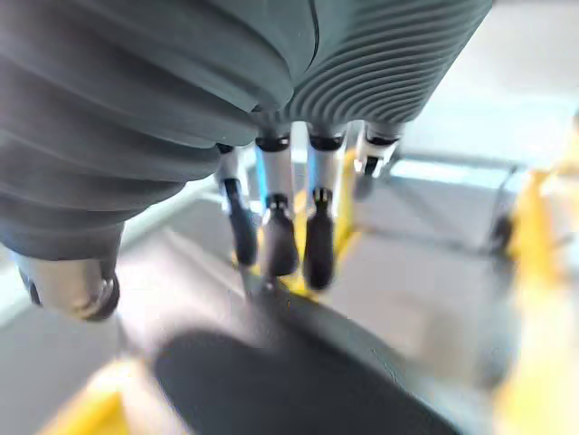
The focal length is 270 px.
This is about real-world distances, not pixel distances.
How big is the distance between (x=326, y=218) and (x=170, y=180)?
0.10 meters

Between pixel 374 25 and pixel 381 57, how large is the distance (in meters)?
0.01

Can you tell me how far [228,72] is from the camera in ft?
0.16

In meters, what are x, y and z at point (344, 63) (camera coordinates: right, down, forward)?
(0.017, -0.045, 0.074)

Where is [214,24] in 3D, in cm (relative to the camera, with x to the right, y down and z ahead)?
(-1.0, -3.0, 4.1)

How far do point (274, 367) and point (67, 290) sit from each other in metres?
0.07

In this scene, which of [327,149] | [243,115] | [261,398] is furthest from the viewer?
[327,149]

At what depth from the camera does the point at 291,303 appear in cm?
11.4

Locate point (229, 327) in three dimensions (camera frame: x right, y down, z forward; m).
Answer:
(-0.020, 0.038, 0.107)

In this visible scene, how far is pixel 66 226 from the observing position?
61mm

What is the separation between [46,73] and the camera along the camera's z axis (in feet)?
0.13

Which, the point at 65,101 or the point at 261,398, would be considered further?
the point at 261,398

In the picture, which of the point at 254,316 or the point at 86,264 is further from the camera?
the point at 254,316

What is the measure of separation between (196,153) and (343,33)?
4.2cm

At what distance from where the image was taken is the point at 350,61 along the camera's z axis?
0.07 m

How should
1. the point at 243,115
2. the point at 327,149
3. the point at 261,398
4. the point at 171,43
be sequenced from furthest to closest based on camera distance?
the point at 327,149
the point at 261,398
the point at 243,115
the point at 171,43

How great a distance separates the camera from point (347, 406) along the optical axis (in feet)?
0.27

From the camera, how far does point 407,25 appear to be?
61 millimetres

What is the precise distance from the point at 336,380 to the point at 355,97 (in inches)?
3.61

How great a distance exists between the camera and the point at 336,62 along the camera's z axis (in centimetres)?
7.2

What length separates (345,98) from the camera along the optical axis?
0.295 ft

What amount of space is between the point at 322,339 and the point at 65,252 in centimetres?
8.3

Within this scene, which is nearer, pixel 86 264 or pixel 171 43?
pixel 171 43
